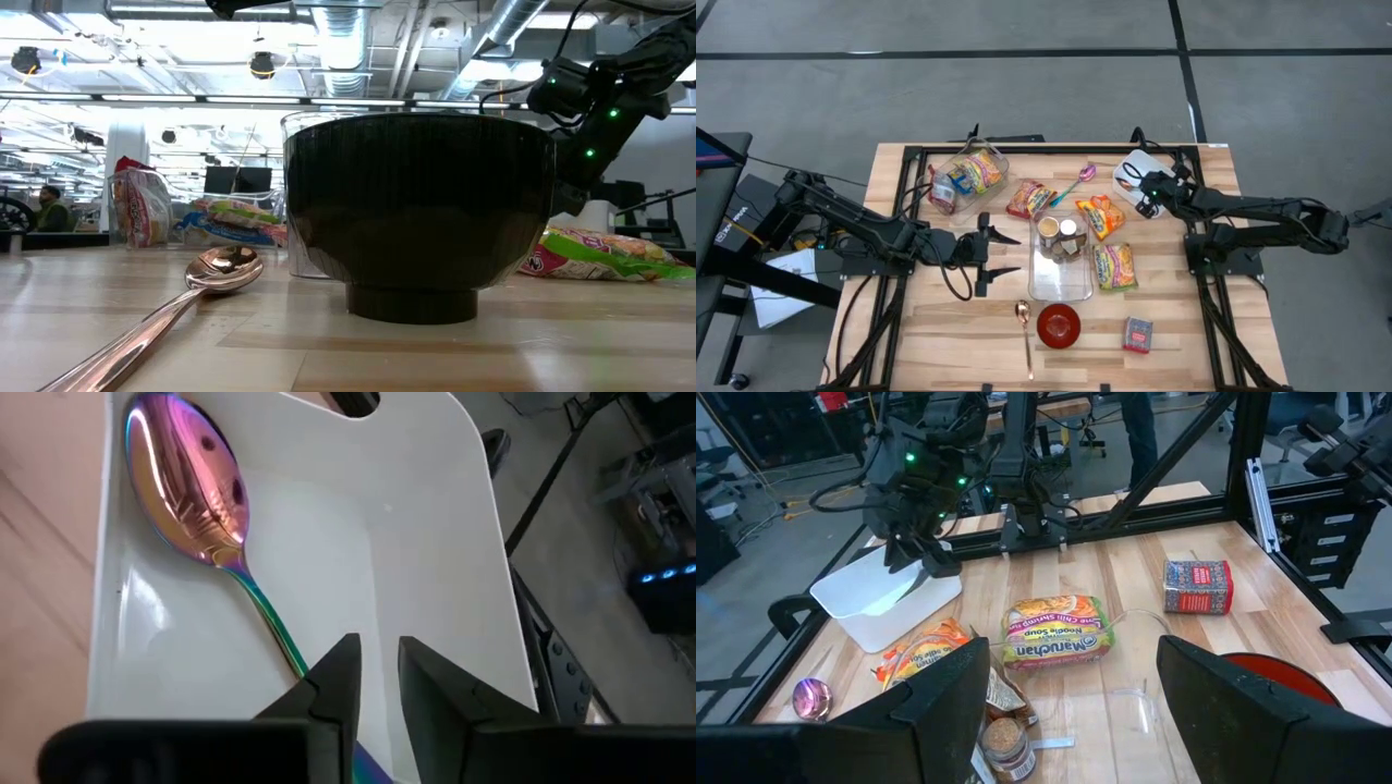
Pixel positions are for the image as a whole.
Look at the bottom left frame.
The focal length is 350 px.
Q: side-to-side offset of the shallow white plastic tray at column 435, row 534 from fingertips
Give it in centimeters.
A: right: 3.0
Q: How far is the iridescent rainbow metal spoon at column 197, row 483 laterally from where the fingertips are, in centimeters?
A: left: 6.7
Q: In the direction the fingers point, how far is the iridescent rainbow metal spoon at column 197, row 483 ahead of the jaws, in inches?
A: 1.6
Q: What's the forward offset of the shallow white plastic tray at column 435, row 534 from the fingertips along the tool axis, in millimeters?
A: 67
